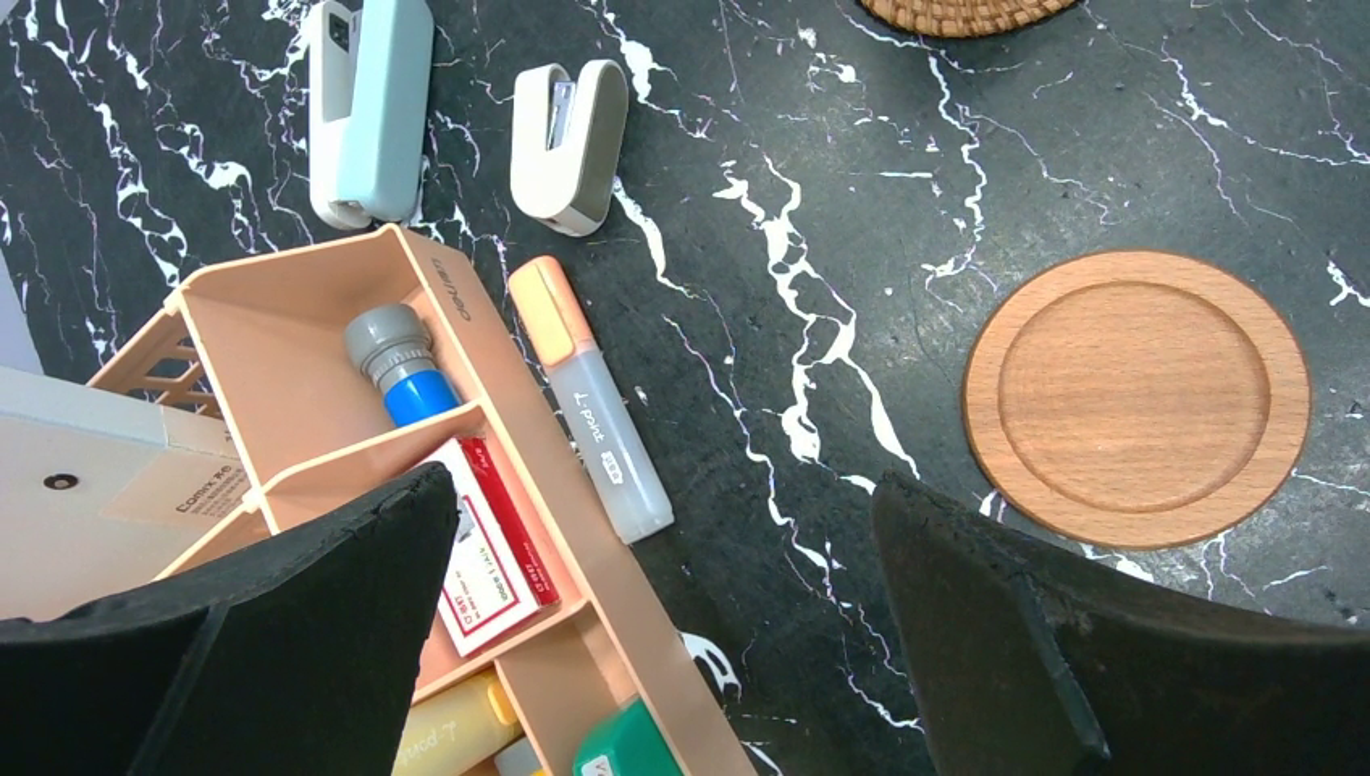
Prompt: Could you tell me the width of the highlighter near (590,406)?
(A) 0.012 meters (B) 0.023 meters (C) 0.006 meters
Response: B

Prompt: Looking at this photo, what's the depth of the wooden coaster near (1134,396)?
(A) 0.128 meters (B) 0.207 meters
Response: B

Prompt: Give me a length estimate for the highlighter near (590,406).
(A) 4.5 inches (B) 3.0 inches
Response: A

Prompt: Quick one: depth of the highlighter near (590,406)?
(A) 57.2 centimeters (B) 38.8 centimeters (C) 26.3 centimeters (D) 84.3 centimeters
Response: C

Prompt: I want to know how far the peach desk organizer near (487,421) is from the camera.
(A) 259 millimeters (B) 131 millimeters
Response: A

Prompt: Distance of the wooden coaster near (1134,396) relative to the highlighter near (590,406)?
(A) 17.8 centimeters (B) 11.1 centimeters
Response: A

